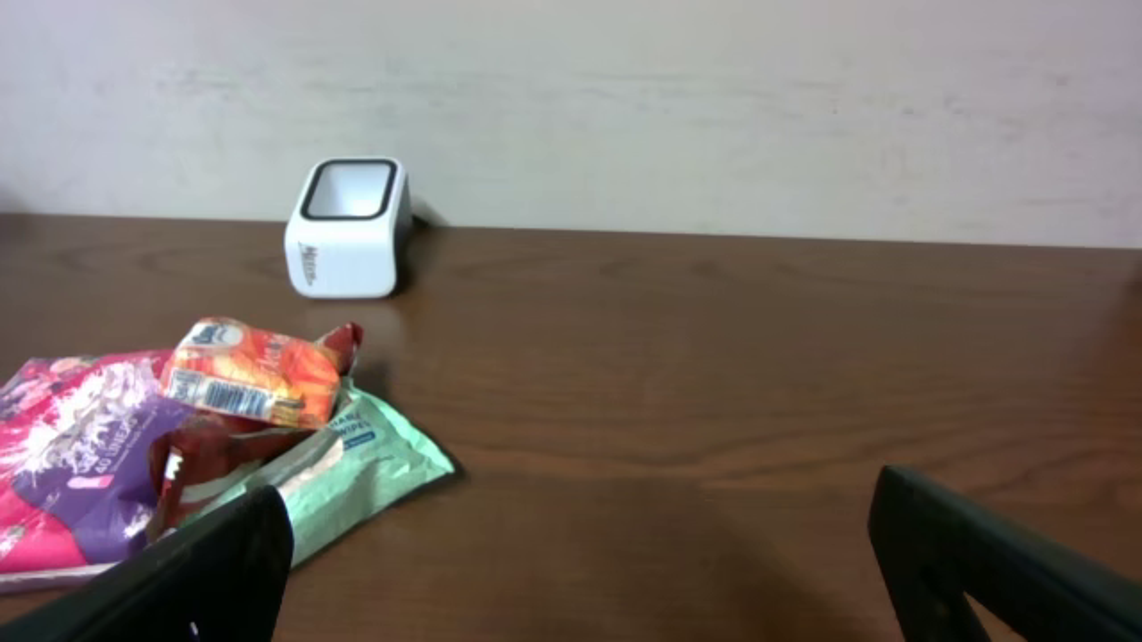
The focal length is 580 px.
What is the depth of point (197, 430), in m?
0.26
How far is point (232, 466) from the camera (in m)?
0.26
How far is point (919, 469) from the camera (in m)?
0.32
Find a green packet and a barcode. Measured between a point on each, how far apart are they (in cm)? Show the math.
Green packet: pixel (366, 460), depth ≈ 27.5 cm
Barcode: pixel (239, 400), depth ≈ 25.9 cm
Difference across the image ≈ 6.0 cm
Depth difference = 27.5 − 25.9 = 1.6 cm
Total distance = √(difference across the image² + depth difference²) = √(6.0² + 1.6²) = 6.2 cm
